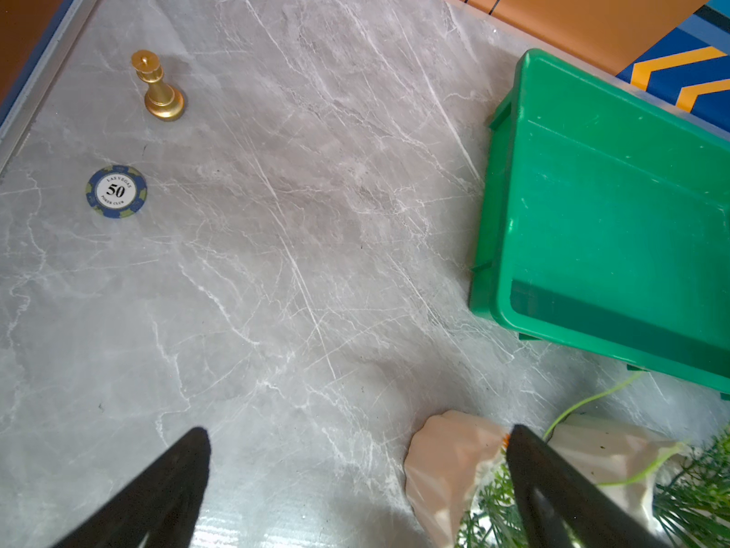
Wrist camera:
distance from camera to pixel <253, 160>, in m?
~0.267 m
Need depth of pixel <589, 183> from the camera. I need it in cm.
~35.3 cm
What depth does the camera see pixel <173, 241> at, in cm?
~23.9 cm
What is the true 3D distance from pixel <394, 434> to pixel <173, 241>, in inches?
~9.0 in
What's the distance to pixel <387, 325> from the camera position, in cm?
~26.9 cm
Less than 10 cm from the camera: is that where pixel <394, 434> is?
no
